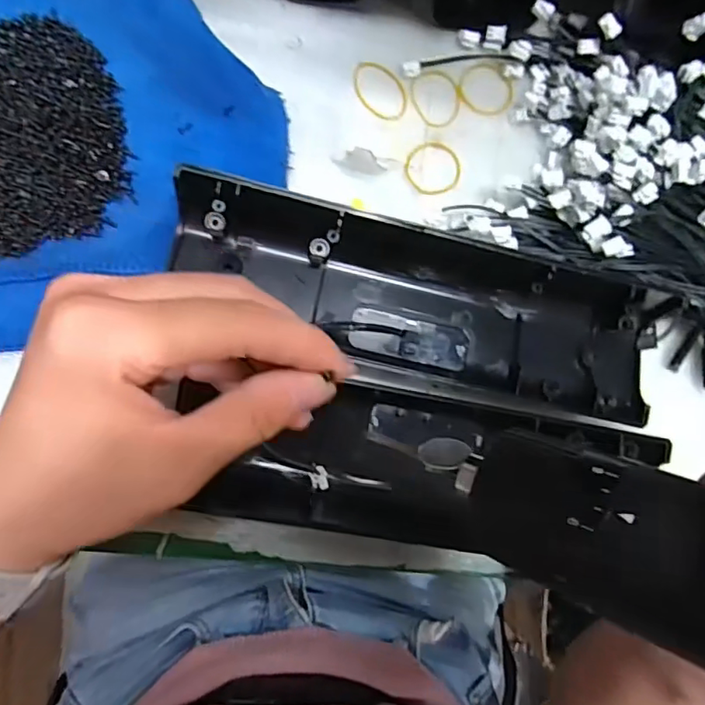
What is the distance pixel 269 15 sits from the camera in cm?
29.5

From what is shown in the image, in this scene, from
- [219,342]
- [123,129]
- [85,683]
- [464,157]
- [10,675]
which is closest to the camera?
[219,342]

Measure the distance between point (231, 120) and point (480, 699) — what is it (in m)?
0.420

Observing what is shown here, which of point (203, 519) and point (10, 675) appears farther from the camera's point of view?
point (10, 675)

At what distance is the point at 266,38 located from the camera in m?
0.293

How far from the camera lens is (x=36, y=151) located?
0.262 metres

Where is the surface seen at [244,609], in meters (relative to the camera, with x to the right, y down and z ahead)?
(-0.079, 0.187, 0.409)

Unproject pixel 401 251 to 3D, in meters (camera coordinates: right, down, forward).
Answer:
(0.027, -0.055, 0.308)

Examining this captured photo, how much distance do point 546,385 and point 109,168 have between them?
0.239 meters

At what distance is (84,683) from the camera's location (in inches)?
17.09

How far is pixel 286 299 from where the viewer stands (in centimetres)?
27.2

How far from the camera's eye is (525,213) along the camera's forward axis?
0.975ft

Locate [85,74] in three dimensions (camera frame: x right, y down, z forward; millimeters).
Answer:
(-127, -133, 268)

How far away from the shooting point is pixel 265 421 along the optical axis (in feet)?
0.584

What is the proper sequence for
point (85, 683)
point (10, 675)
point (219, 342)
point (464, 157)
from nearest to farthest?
point (219, 342) → point (464, 157) → point (85, 683) → point (10, 675)

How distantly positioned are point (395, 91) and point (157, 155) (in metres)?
0.129

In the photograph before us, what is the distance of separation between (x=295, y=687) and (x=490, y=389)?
0.755 ft

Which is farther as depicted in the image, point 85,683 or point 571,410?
point 85,683

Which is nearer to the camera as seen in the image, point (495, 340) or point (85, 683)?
point (495, 340)

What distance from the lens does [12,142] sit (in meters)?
0.259

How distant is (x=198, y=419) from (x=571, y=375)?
197 mm

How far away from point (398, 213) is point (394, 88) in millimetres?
67

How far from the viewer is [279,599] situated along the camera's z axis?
0.408 meters
